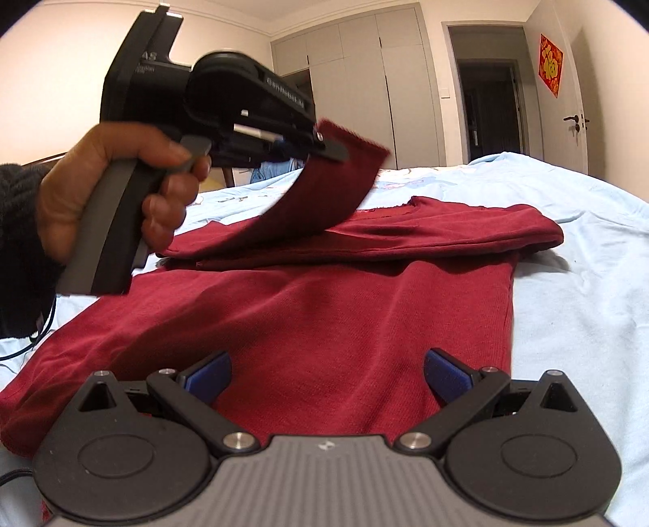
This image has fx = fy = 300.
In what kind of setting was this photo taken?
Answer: It was taken in a bedroom, looking across a bed.
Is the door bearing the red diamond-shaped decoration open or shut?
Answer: Open
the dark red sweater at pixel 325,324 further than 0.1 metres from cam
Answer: Yes.
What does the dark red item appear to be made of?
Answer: Soft fabric
